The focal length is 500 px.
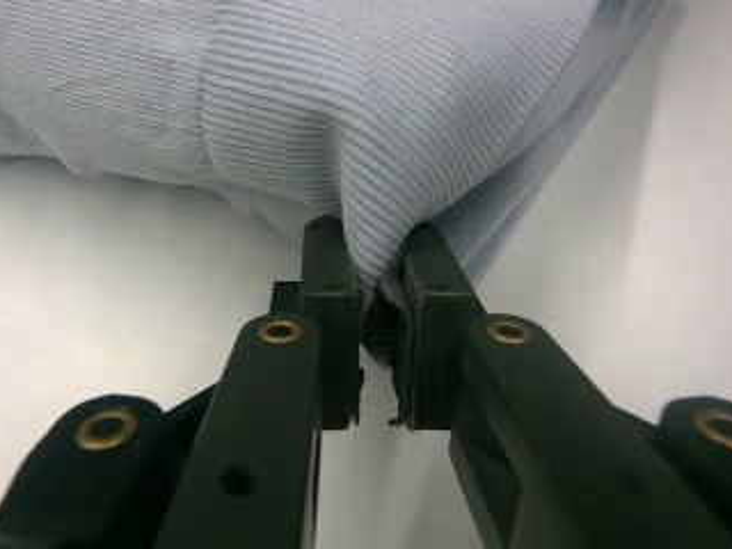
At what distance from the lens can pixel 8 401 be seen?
122mm

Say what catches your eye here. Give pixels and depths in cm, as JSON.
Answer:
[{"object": "garment", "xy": [305, 94], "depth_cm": 8.7}]

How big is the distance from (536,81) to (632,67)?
6.7 centimetres

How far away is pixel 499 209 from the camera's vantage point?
0.118 metres

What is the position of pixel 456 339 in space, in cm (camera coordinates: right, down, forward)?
(1.5, 1.1, 8.2)

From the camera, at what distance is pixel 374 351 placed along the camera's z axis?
3.86 inches

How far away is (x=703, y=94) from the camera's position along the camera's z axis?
143mm

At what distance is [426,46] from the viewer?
0.089 metres

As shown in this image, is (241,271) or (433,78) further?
(241,271)

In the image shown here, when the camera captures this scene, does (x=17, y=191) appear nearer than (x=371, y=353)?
No

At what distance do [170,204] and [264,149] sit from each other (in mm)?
62

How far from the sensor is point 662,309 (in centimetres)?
11.7

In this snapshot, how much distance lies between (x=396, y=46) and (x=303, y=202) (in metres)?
0.037

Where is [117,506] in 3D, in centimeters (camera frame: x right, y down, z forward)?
(-2.5, 2.4, 4.9)

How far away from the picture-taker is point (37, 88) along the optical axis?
11.1cm

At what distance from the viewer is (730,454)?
0.190ft

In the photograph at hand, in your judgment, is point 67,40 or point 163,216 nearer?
point 67,40

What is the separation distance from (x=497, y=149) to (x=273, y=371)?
0.064 m
